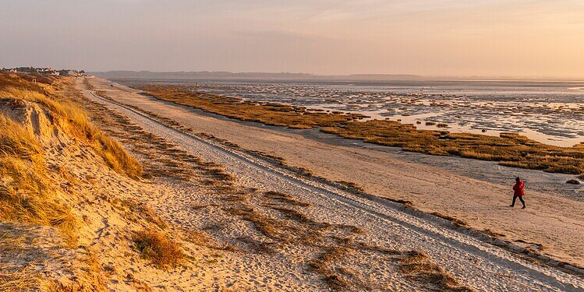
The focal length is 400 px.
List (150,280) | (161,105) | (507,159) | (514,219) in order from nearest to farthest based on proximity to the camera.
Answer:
(150,280) < (514,219) < (507,159) < (161,105)

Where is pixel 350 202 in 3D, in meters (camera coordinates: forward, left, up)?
(17.74, -2.65, -2.54)

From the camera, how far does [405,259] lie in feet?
37.8

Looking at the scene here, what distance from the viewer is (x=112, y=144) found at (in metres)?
18.6

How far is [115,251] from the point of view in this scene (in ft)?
28.8

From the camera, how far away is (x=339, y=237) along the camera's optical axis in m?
13.2

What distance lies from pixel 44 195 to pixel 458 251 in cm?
1135

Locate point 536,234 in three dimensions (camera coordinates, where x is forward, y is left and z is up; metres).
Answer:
(14.23, -9.10, -3.30)

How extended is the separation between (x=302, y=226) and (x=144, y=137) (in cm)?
2092

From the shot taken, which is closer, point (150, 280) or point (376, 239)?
point (150, 280)

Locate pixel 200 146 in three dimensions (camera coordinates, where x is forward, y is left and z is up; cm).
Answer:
(3015, 660, -7)

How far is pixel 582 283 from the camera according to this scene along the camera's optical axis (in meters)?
10.3

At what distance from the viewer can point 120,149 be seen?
18.6 m

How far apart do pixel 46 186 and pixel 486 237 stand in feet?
43.9

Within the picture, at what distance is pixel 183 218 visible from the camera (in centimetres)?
1366

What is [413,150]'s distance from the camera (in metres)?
33.7

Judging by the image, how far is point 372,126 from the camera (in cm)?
4930

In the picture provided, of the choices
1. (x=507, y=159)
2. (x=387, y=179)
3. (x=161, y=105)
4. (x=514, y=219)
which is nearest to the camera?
(x=514, y=219)

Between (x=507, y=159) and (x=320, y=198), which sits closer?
(x=320, y=198)

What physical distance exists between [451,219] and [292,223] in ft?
21.2

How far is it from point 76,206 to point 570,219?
1834cm

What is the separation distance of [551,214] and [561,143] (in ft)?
86.2
